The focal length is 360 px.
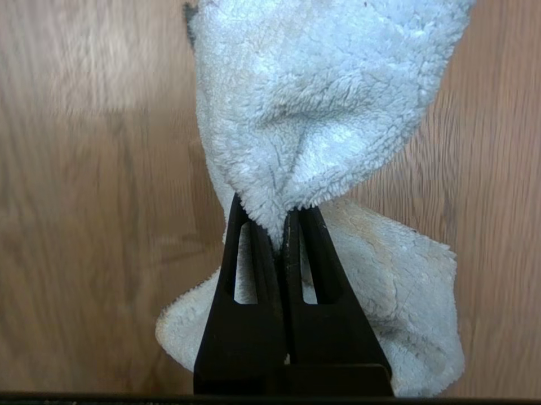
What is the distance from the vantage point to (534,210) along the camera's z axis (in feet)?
1.567

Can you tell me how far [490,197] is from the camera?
46.7 centimetres

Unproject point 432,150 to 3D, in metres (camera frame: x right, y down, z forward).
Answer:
(0.190, -0.061, 0.446)

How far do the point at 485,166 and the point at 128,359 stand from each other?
0.519m

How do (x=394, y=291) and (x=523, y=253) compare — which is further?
(x=523, y=253)

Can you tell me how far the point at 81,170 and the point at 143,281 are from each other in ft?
0.523

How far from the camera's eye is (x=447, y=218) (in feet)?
1.526

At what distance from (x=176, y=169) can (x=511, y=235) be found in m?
0.429

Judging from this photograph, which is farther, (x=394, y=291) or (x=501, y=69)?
(x=501, y=69)

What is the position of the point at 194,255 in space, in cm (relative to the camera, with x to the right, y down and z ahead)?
(-9.9, 6.8, 45.6)

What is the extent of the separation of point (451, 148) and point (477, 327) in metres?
0.245

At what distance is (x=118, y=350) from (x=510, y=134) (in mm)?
565

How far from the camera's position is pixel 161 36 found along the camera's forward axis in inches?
15.91

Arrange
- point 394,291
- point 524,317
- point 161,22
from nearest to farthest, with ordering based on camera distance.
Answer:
point 394,291 < point 161,22 < point 524,317

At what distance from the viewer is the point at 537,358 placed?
522mm

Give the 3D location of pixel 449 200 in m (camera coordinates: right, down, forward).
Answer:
(0.216, -0.001, 0.461)

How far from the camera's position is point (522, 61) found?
0.443m

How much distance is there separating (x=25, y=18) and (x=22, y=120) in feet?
0.376

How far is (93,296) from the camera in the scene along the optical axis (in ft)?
1.494

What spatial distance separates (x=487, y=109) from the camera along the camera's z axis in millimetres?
447

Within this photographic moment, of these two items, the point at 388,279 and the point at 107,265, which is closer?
the point at 388,279

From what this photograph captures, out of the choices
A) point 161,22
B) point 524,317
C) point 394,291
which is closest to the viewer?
point 394,291

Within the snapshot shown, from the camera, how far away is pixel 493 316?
50.1 cm
